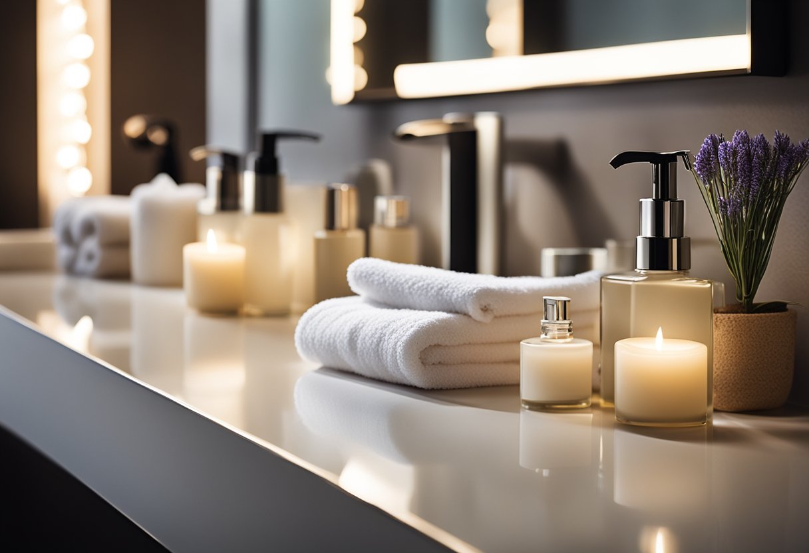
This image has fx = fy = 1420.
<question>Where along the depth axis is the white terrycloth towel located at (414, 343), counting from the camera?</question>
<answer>102 centimetres</answer>
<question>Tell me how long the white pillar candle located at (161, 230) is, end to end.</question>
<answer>13 centimetres</answer>
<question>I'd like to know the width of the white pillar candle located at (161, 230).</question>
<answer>8 centimetres</answer>
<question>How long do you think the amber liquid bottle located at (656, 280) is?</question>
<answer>18 centimetres</answer>
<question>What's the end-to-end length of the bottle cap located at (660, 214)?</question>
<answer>8 centimetres</answer>
